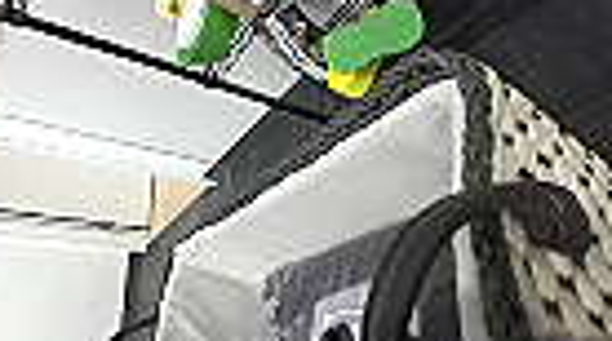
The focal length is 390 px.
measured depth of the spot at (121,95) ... 151 centimeters.
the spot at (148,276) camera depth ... 290 centimeters.
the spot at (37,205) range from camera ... 262 centimeters.
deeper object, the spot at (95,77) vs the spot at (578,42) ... The spot at (95,77).
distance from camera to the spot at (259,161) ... 185 centimeters.
